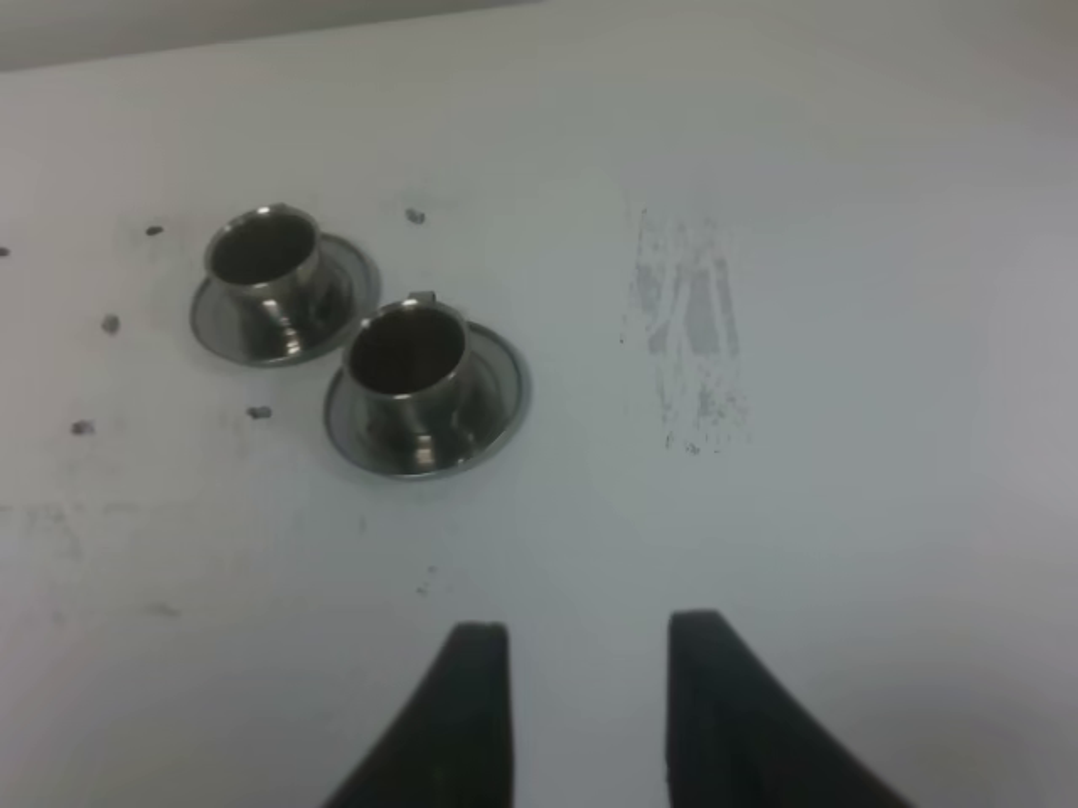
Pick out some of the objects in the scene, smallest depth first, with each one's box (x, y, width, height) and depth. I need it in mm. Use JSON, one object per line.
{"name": "metal cup", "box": [344, 293, 148, 177], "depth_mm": 457}
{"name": "metal saucer", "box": [323, 323, 208, 157], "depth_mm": 476}
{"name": "metal cup", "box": [204, 204, 143, 151], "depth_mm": 518}
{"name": "metal saucer", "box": [190, 234, 191, 133], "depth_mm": 527}

